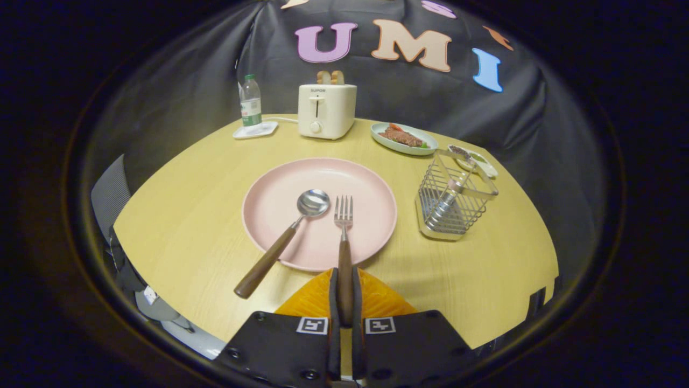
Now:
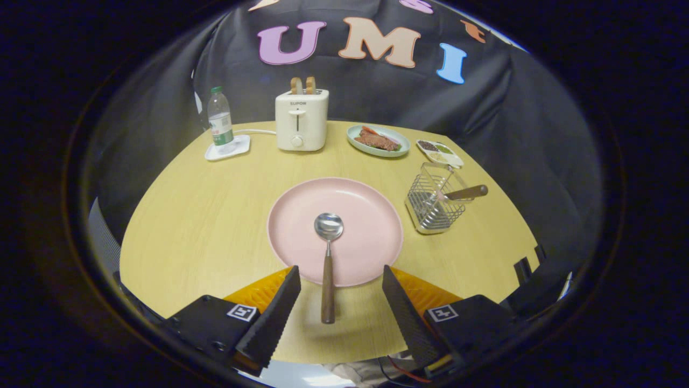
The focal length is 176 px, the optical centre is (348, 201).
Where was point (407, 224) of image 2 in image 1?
[411, 222]
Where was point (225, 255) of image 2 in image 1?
[208, 214]
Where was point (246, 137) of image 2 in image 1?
[274, 123]
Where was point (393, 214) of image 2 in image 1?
[390, 203]
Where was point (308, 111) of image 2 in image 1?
[327, 98]
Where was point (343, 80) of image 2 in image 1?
[378, 80]
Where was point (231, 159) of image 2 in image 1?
[254, 139]
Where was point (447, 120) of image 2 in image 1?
[485, 131]
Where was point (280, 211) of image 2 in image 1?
[271, 182]
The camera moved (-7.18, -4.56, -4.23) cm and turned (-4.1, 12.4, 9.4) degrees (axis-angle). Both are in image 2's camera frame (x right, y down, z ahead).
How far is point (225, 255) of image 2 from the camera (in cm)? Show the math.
Same point in image 1: (208, 214)
Lens distortion: too large to triangulate
Depth ~ 21.1 cm
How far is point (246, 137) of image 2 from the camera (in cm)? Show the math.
Same point in image 1: (274, 123)
Lens distortion: too large to triangulate
Depth ~ 45.5 cm
